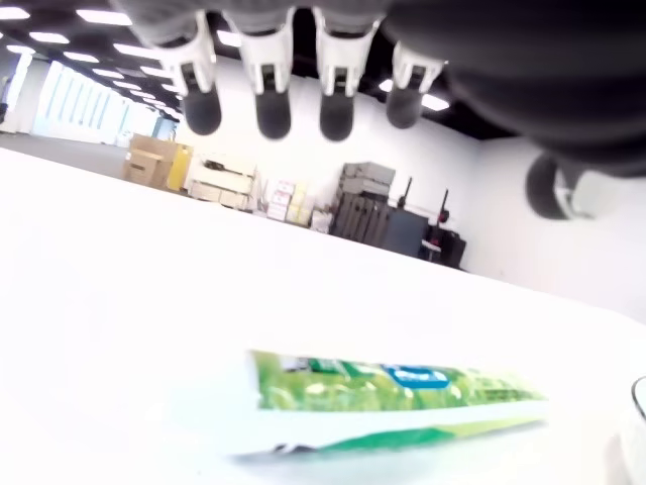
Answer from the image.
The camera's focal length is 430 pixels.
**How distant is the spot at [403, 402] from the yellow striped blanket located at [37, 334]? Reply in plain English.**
The camera can't see the yellow striped blanket from here.

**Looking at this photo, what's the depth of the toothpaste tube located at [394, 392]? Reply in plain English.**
The distance from the camera to the toothpaste tube located at [394, 392] is 0.103 m.

